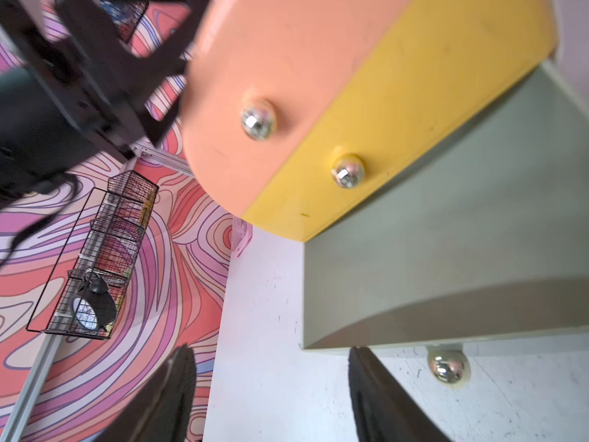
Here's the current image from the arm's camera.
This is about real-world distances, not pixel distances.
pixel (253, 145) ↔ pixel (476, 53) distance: 13 cm
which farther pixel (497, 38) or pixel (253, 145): Pixel (253, 145)
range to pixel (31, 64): 11 cm
